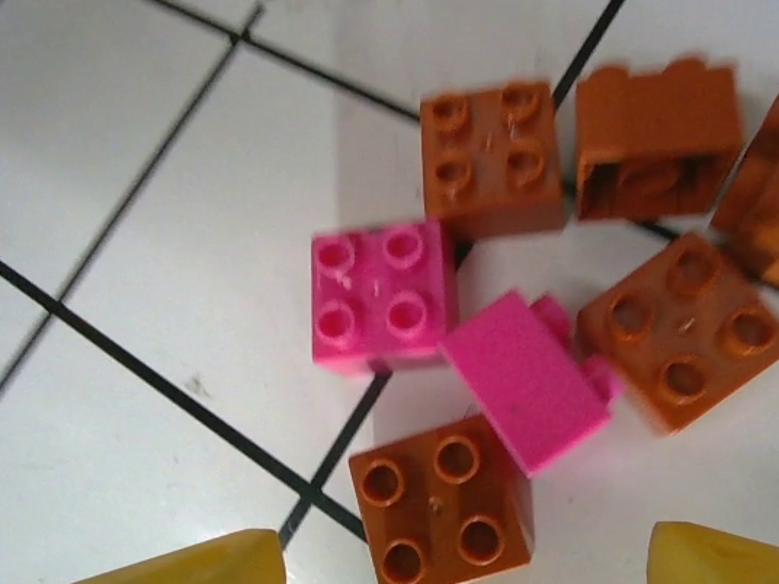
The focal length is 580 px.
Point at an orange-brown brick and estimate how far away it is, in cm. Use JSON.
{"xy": [439, 507], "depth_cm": 11.7}
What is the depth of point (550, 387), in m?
0.11
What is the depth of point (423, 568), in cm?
11.1
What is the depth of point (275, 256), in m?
0.16
